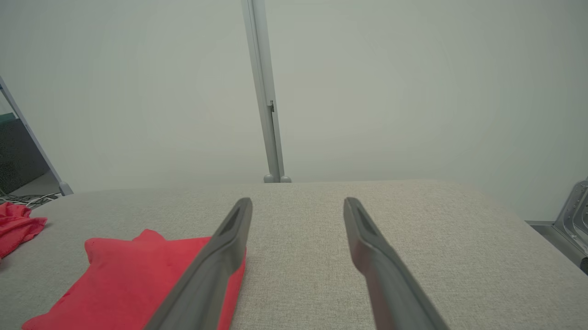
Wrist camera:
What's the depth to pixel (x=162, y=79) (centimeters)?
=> It's roughly 74.1 centimeters from the lens.
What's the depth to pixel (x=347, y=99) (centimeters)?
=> It's roughly 68.0 centimeters from the lens.
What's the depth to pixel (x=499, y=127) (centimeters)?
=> It's roughly 64.5 centimeters from the lens.
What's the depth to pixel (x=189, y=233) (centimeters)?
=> It's roughly 37.3 centimeters from the lens.
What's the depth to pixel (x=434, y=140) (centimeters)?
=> It's roughly 69.5 centimeters from the lens.
